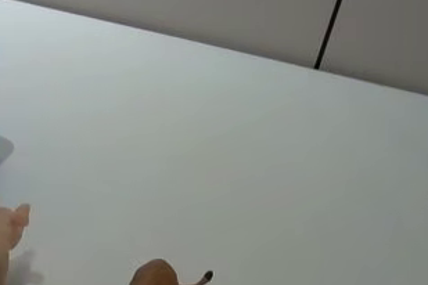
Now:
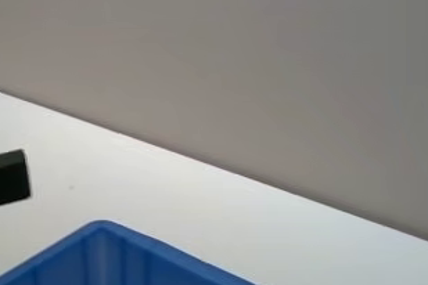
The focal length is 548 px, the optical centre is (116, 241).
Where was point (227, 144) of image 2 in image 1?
out of view
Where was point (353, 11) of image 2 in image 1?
out of view
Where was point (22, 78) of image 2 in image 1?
out of view
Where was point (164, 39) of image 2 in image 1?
out of view
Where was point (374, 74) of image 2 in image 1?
out of view
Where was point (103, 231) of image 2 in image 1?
out of view
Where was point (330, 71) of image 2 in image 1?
out of view
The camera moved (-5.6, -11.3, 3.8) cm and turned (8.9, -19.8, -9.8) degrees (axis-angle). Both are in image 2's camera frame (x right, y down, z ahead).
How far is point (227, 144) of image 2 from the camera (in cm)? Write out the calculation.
Same point in image 1: out of view, so can't triangulate
Depth ≈ 59.9 cm
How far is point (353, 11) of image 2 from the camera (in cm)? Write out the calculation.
Same point in image 1: out of view, so can't triangulate
Depth ≈ 45.7 cm
